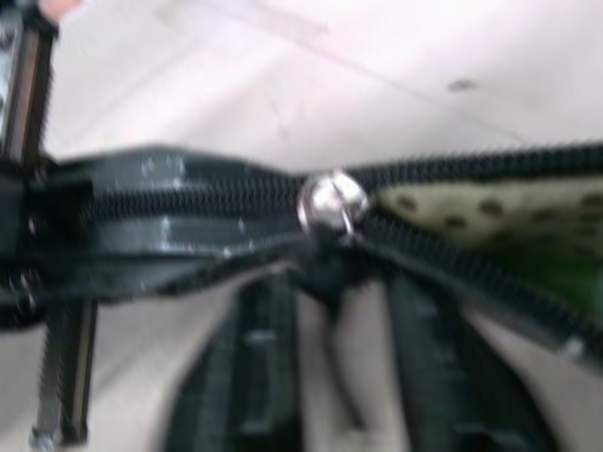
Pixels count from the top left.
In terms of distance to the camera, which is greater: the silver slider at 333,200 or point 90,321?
point 90,321

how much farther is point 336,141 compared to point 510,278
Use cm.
approximately 18.0cm

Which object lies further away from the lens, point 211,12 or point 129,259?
point 211,12

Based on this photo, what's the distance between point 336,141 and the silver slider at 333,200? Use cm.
approximately 17.6cm

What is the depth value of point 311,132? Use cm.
approximately 26.3cm

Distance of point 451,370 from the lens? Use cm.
approximately 6.6cm

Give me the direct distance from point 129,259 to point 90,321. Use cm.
approximately 2.7cm

